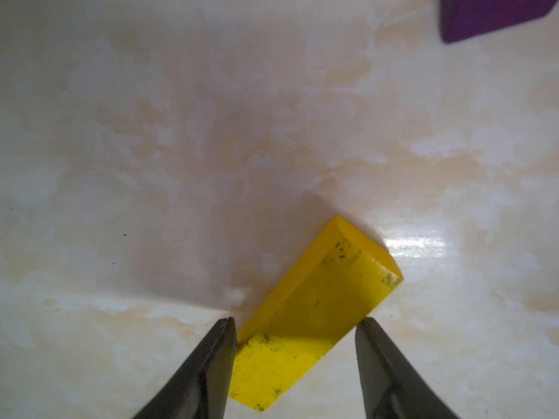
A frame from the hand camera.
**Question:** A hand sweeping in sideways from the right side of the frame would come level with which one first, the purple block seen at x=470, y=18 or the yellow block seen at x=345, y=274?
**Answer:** the purple block

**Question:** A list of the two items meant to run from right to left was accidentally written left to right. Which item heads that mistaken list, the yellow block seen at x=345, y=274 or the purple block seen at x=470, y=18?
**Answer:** the yellow block

